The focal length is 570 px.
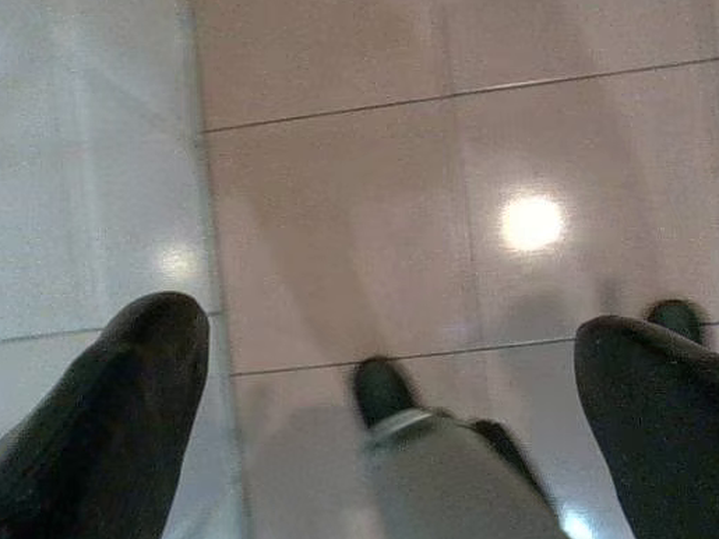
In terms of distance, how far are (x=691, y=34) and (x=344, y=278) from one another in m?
0.470

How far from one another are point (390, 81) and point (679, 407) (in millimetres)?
607

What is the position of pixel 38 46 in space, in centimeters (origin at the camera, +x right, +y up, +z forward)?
(-19.8, 13.7, 35.2)

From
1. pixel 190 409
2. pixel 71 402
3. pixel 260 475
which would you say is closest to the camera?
pixel 71 402

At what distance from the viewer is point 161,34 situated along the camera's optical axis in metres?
0.573

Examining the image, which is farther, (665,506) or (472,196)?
(472,196)

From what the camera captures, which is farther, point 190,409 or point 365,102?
point 365,102

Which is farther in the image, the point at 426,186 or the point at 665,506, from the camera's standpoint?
the point at 426,186

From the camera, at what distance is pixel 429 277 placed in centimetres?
62.5

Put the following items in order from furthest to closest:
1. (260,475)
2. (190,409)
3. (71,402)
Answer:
1. (260,475)
2. (190,409)
3. (71,402)

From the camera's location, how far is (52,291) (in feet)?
1.091

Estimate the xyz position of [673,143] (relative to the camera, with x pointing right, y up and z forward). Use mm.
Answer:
(346, 139, 630)

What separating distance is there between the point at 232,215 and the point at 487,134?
0.973ft

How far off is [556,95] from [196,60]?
403 millimetres

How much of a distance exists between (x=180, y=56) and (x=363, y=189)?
0.816 feet

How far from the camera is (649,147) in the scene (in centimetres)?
63.0

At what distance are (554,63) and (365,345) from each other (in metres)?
0.376

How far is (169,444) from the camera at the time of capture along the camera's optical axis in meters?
0.081

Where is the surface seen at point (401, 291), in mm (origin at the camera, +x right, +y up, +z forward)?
(46, -24, 626)

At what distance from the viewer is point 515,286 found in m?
0.625

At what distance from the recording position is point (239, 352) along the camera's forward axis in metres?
0.630

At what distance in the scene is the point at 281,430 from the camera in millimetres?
627

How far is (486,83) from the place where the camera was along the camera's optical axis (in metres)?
0.636
